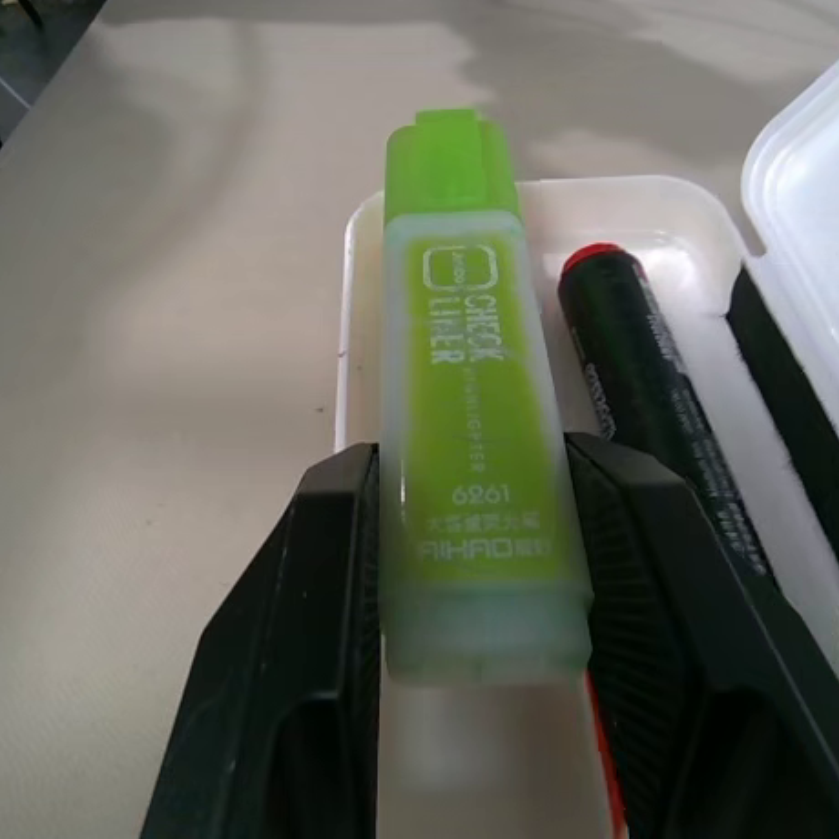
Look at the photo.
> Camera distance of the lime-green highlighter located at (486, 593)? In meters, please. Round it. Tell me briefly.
Seen from the camera, the lime-green highlighter located at (486, 593) lies at a depth of 0.08m.
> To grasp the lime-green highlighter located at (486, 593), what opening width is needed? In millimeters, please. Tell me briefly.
The lime-green highlighter located at (486, 593) is roughly 23mm across.
